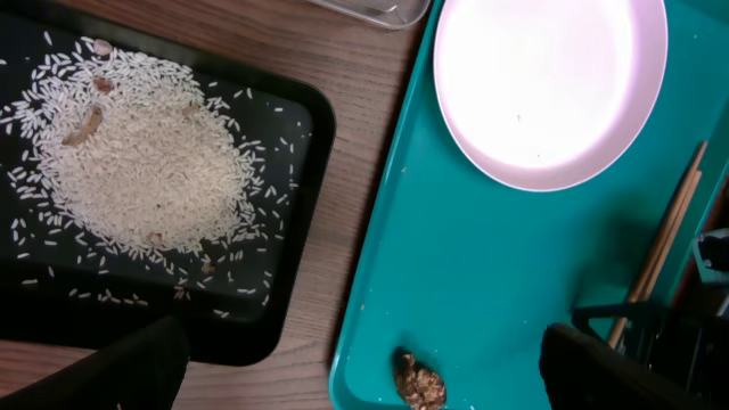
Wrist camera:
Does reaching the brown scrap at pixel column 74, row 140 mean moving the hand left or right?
To center on the brown scrap at pixel column 74, row 140, the arm must translate left.
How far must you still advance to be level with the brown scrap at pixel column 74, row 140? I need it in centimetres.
Counting only the direction the gripper points, the brown scrap at pixel column 74, row 140 is ahead of the jaw tips by 14.8 centimetres.
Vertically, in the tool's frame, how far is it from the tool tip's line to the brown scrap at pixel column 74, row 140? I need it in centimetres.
In the gripper's frame, the brown scrap at pixel column 74, row 140 sits relative to its pointing line, up or down, at 0.9 centimetres up.
